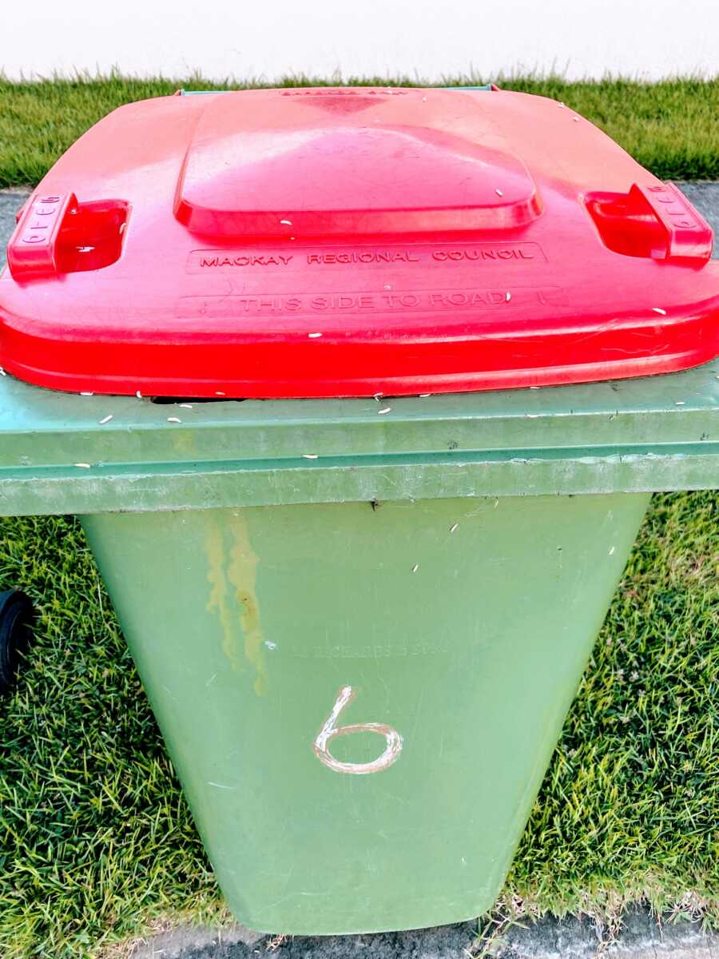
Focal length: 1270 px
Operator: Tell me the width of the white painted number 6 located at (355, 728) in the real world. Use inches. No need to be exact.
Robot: About 3 in across.
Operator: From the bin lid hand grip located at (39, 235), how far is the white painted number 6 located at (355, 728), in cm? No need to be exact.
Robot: roughly 59 cm
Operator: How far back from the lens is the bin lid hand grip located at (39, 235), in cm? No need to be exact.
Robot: That's 115 cm.
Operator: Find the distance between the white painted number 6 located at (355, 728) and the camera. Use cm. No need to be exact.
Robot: Estimated at 134 cm.
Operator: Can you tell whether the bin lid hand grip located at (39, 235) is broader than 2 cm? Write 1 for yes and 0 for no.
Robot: 1
